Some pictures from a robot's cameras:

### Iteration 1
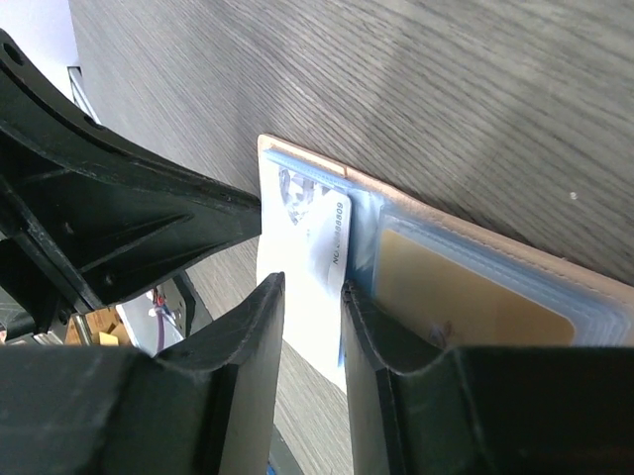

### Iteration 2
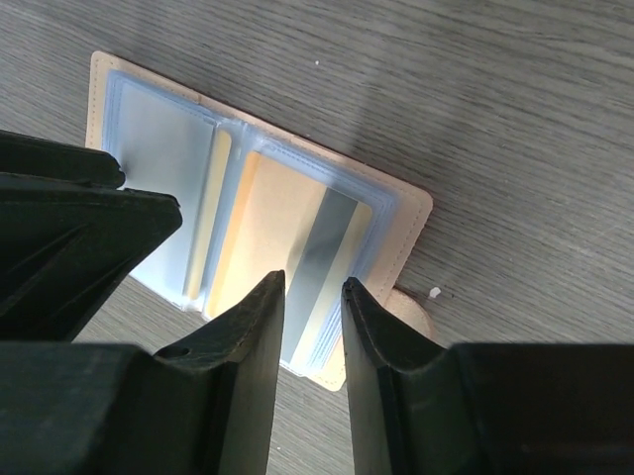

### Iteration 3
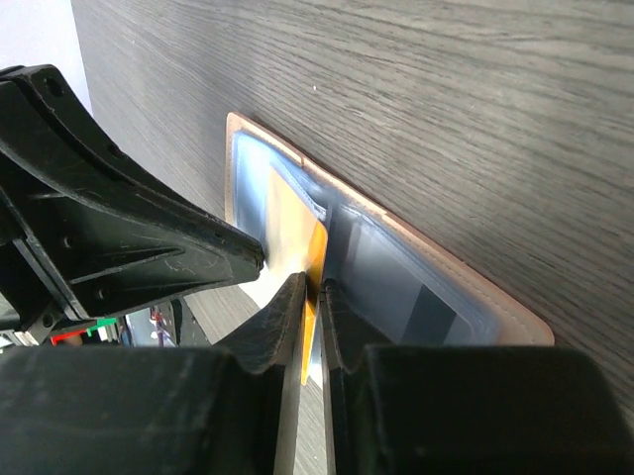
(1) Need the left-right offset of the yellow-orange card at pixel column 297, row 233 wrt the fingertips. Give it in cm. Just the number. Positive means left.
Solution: 0.6
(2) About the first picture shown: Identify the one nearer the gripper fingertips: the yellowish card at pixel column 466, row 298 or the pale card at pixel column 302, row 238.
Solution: pale card
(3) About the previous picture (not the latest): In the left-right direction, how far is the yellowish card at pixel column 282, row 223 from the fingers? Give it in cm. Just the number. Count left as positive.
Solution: 1.2
